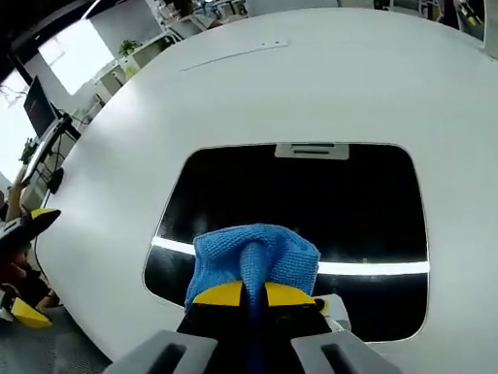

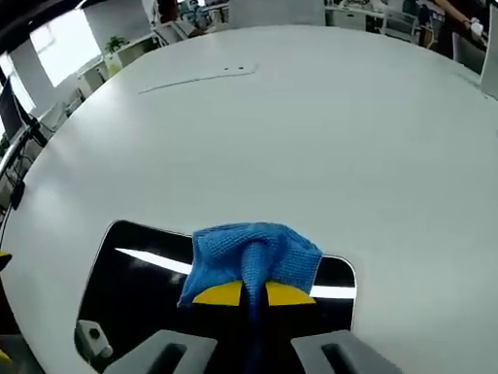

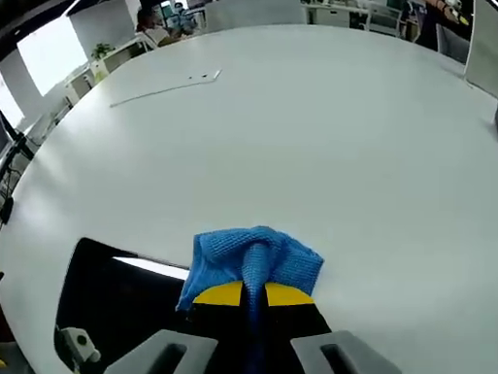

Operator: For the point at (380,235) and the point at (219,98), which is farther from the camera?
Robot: the point at (219,98)
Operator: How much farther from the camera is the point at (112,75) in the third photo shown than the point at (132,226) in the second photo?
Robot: 52.0 centimetres
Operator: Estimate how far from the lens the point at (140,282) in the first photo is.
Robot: 16.1 centimetres
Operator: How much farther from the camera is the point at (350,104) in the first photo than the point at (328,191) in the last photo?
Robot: 3.8 centimetres
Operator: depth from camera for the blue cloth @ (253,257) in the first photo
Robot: 10.6 centimetres
